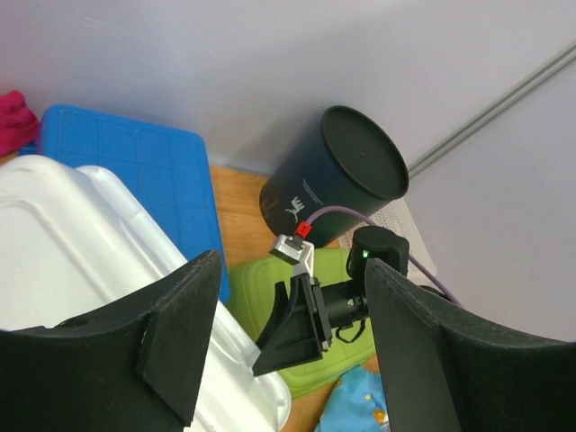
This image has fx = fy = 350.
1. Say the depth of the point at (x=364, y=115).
The camera is 78.2 cm from the point at (x=364, y=115).
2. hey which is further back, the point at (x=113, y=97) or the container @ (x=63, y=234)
The point at (x=113, y=97).
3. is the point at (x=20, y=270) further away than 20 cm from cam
yes
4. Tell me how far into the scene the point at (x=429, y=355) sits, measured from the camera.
Approximately 7.8 cm.
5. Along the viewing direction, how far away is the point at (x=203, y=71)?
That's 62.4 cm.
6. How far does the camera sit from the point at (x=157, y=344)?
The point at (x=157, y=344) sits about 8.4 cm away.
